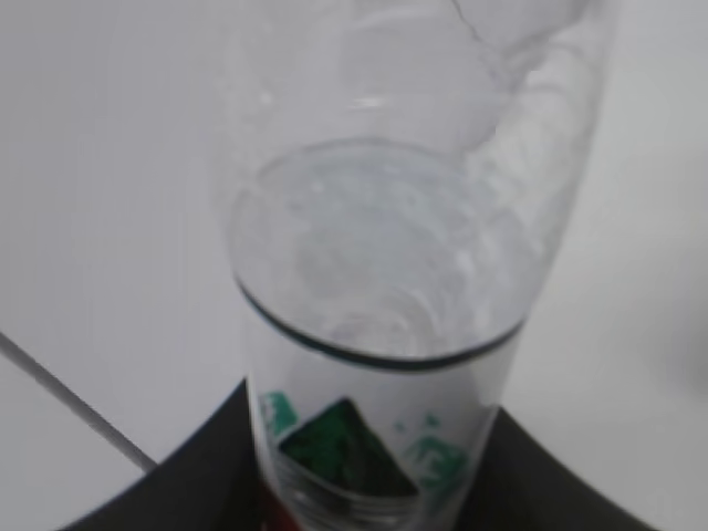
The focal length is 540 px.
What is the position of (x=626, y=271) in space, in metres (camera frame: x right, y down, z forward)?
(0.126, 0.011, 0.254)

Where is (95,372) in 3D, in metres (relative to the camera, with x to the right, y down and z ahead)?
(-0.150, 0.072, 0.318)

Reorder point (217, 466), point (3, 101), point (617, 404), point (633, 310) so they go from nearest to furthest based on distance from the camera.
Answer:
1. point (217, 466)
2. point (617, 404)
3. point (633, 310)
4. point (3, 101)

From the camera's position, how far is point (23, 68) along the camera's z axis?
0.940 ft

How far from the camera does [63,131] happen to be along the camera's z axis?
29.8 cm

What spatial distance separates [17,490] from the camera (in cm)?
31.0

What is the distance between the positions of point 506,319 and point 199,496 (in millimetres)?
219

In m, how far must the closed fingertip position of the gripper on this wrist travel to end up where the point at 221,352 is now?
0.25

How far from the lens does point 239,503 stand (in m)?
0.08

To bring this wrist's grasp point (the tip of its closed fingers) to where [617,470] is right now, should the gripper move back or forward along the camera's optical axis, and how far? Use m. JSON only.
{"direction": "forward", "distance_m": 0.068}

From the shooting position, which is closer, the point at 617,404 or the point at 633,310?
the point at 617,404

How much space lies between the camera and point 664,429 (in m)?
0.19

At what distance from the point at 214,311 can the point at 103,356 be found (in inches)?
2.62

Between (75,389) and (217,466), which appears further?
(75,389)

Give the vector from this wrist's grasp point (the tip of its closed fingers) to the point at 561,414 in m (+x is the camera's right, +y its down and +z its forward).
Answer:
(0.080, 0.034, 0.096)

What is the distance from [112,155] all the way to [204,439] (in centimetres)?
26.2

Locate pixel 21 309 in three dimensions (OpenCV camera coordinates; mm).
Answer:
(-180, 33, 297)

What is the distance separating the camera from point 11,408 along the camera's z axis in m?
0.30

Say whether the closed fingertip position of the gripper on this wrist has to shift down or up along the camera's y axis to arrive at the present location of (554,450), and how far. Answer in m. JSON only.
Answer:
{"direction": "down", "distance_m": 0.045}

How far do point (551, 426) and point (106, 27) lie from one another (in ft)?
0.98

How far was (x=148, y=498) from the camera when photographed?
0.233 feet

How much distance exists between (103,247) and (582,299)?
25.8 cm

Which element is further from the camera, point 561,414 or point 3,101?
point 3,101

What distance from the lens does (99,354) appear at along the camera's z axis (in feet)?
1.04

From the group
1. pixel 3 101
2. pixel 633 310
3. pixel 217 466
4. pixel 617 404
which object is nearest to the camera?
pixel 217 466

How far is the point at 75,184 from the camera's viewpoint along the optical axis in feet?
0.99
